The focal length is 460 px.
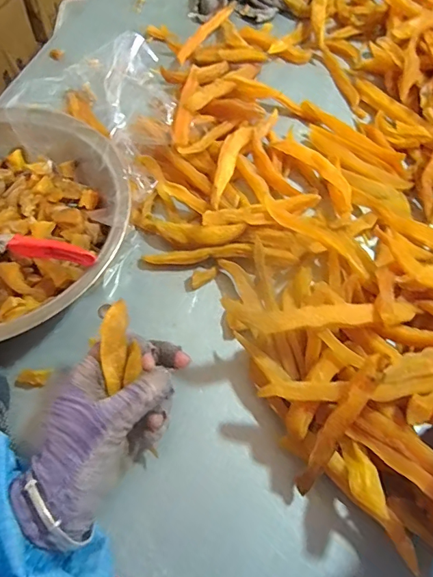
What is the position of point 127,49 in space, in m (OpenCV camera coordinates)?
(-0.113, -0.302, 0.548)

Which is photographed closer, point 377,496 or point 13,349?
point 377,496

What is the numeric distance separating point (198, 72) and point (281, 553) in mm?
519

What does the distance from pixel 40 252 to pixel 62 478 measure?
18.8cm

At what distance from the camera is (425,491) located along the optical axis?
0.34 m

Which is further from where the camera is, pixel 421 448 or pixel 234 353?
pixel 234 353

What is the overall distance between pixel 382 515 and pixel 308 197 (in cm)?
28.9

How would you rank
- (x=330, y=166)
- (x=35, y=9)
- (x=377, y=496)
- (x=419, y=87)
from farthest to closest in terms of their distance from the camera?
(x=35, y=9) > (x=419, y=87) > (x=330, y=166) > (x=377, y=496)

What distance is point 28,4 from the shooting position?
1511mm

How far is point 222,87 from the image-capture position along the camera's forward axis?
0.54 meters

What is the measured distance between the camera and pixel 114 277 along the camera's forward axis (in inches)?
18.48

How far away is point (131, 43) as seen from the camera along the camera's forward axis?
552 mm

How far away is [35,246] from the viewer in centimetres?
41.4

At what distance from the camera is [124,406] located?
34.4cm

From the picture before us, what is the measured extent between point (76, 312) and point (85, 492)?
174 millimetres

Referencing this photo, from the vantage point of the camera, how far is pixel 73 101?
566 millimetres

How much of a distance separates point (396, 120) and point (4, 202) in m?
0.47

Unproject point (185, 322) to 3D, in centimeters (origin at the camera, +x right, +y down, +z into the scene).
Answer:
(-3.0, 3.1, 45.6)

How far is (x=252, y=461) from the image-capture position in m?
0.40

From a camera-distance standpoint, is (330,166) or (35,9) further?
(35,9)

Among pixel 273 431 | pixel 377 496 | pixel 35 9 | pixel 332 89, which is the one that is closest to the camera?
pixel 377 496

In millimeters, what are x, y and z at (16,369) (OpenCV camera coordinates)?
(-180, 70, 434)

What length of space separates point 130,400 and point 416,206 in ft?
1.25
